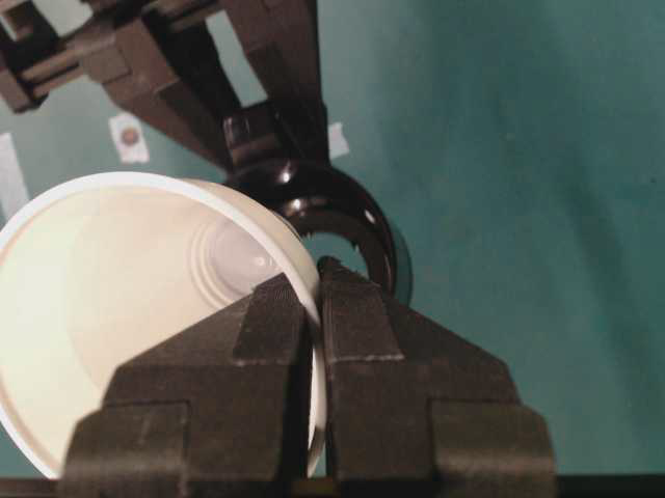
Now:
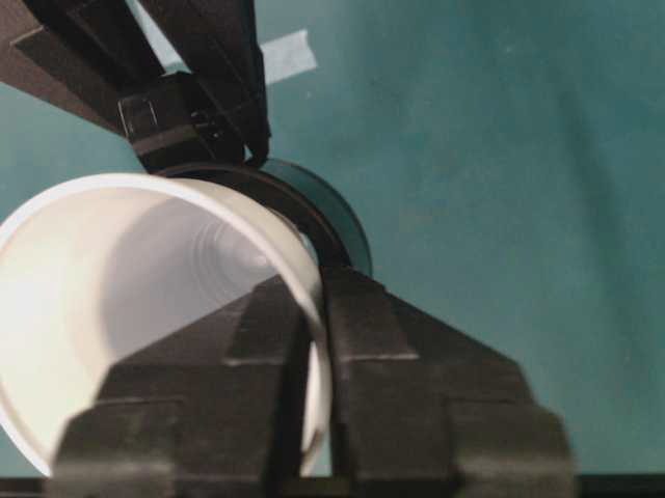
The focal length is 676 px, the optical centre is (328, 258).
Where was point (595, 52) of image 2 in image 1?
[589, 134]
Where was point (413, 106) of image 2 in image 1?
[432, 182]
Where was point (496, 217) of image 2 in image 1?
[509, 277]
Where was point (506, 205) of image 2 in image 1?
[518, 267]
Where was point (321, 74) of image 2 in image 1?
[353, 157]
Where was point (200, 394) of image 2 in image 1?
on the gripper
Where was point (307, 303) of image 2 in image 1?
moved
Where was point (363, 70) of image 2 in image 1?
[388, 153]
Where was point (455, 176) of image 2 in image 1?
[471, 242]
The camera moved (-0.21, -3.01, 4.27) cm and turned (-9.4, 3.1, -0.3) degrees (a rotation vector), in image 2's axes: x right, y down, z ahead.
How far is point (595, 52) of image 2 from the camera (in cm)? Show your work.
Same point in image 1: (589, 134)
Lens distortion: small
With the camera's turn undone = (589, 134) rotated by (9.4, -3.1, 0.3) degrees = (559, 20)
Disparity in x = 559 - 595 = -36 px
Pixels from centre = 559 - 328 = 231 px
Depth = (focal length * move right - pixels from centre * move ahead) / disparity = (676 * (-0.21) - 231 * 4.27) / (-36) = (-141.96 - 986.37) / (-36) = -1128.33 / (-36) = 31.3 cm
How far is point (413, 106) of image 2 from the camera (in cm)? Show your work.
Same point in image 1: (432, 182)
Lens distortion: small
With the camera's turn undone = (432, 182) rotated by (9.4, -3.1, 0.3) degrees = (398, 68)
Disparity in y = 68 - 106 = -38 px
Pixels from centre = 68 - 258 = -190 px
Depth = (focal length * move down - pixels from centre * move ahead) / disparity = (676 * (-3.01) - (-190) * 4.27) / (-38) = (-2034.76 - (-811.3)) / (-38) = -1223.46 / (-38) = 32.2 cm
